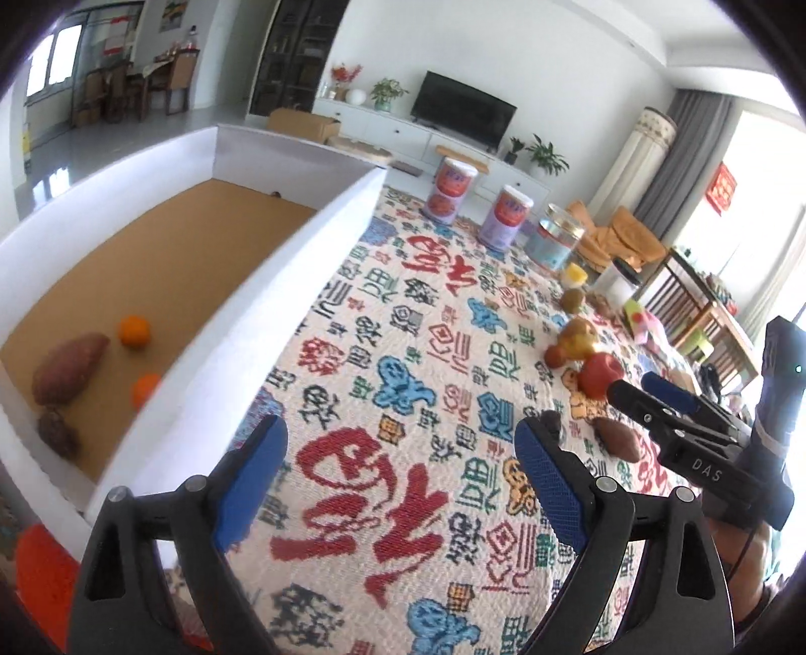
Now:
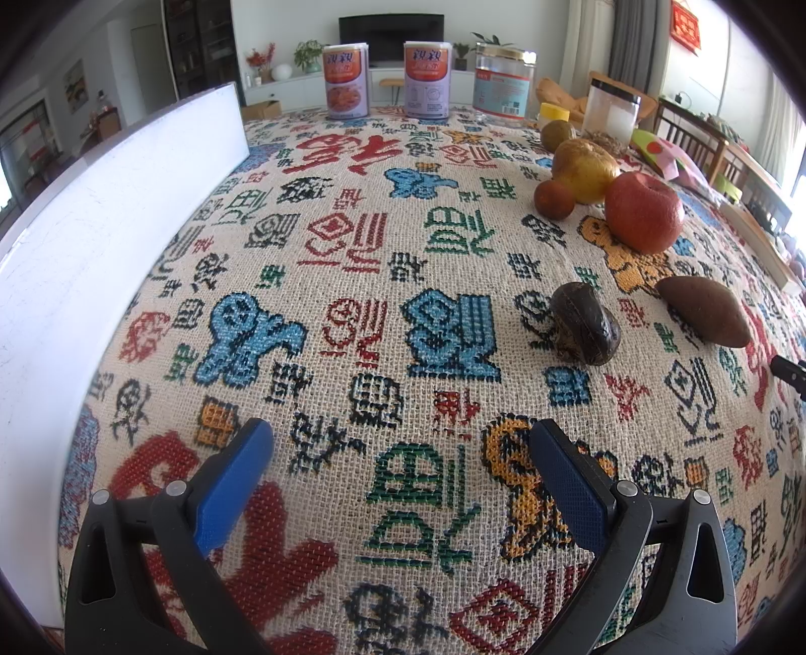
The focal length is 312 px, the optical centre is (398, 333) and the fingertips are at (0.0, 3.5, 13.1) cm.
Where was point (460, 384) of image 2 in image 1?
[497, 439]
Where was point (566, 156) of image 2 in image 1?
[572, 330]
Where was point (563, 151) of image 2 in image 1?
[571, 326]
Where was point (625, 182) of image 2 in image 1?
[597, 359]
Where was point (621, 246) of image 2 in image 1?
[581, 392]
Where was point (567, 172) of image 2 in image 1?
[569, 339]
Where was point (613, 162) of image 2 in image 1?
[597, 340]
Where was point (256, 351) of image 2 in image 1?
[410, 398]
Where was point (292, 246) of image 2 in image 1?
[422, 339]
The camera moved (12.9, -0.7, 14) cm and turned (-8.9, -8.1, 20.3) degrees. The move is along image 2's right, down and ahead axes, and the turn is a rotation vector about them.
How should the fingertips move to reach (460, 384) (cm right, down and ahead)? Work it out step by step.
In image 1: (497, 439)
Lens distortion: too large to triangulate
Depth ≈ 12.6 cm
Right of the camera = (x - centre x) * depth / focal length = (460 - 398) * 12.6 / 312 = 2.5 cm
Down from the camera = (y - centre y) * depth / focal length = (384 - 333) * 12.6 / 312 = 2.1 cm
From the fingertips = (right, down, depth) - fingertips = (2.5, 2.1, 12.6) - (0.0, 3.5, 13.1) = (2.5, -1.4, -0.5) cm
Between the fingers? maybe
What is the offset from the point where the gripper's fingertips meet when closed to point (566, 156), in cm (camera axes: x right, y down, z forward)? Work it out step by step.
In image 1: (572, 330)
Lens distortion: too large to triangulate
Depth ≈ 19.9 cm
Right of the camera ≈ 13.9 cm
Down from the camera ≈ -14.6 cm
From the fingertips = (right, down, depth) - fingertips = (13.9, -14.6, 19.9) - (0.0, 3.5, 13.1) = (13.9, -18.1, 6.8) cm
Between the fingers? no
